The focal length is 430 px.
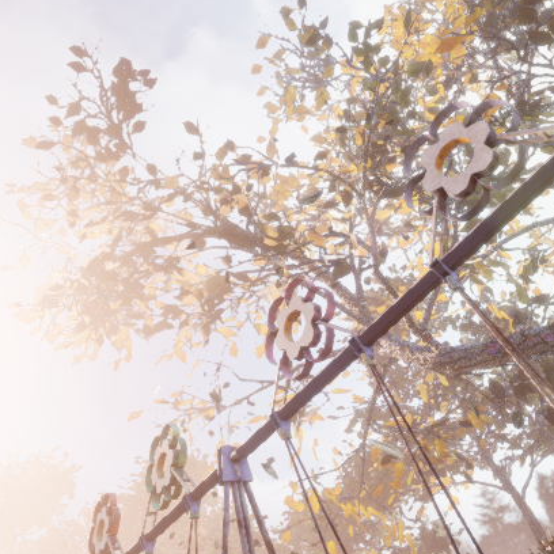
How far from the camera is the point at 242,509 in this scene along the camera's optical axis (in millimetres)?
5150

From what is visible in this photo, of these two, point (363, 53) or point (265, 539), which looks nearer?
point (265, 539)

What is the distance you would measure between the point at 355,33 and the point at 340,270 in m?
7.86

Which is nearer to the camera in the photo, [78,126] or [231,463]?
[231,463]

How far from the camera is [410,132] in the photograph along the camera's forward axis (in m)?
13.9

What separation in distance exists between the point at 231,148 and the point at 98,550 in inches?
536

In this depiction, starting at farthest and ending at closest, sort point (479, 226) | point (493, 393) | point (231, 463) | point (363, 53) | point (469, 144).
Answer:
1. point (493, 393)
2. point (469, 144)
3. point (363, 53)
4. point (231, 463)
5. point (479, 226)

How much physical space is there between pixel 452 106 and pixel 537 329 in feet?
43.1

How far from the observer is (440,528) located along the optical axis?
150 ft

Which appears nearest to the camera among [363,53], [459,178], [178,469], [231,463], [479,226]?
[479,226]

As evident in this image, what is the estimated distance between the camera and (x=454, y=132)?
3.94m

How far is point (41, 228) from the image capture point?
846 inches

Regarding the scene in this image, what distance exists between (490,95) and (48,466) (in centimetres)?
7023

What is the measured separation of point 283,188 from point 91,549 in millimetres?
15920

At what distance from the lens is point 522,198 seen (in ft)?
10.8

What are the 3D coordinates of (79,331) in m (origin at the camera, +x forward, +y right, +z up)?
(22.01, -9.90, -2.66)

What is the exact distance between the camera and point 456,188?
3.78m

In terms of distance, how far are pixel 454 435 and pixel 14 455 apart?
63221 millimetres

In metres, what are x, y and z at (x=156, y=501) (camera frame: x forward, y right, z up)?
(6.89, -1.84, -3.42)

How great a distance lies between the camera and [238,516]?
5.06m

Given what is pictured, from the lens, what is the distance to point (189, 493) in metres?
6.00

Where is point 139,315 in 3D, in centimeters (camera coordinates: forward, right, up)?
(2286, -719, -192)
